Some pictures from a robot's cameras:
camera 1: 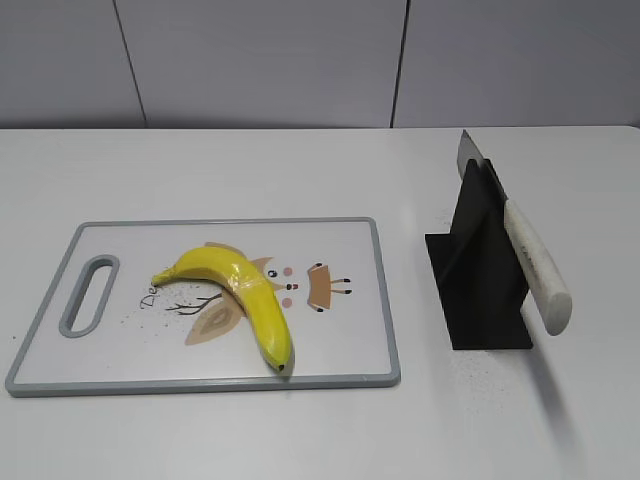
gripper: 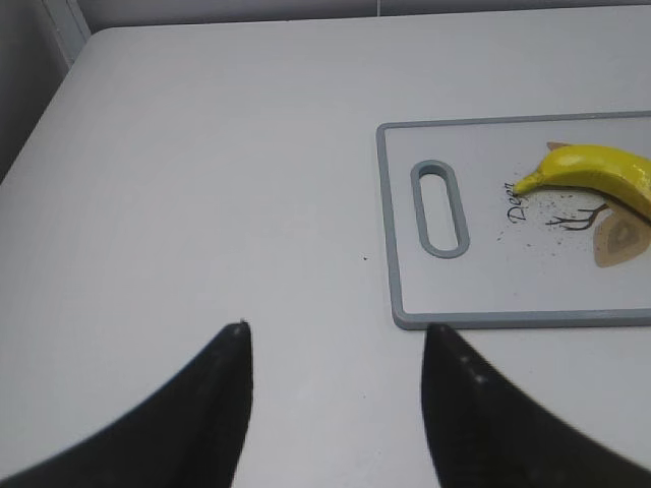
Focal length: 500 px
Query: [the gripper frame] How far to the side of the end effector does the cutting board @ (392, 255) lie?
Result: right: 4.8 cm
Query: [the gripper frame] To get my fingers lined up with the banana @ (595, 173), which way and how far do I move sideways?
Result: right: 21.6 cm
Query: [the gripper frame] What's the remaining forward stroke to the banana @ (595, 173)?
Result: 30.5 cm
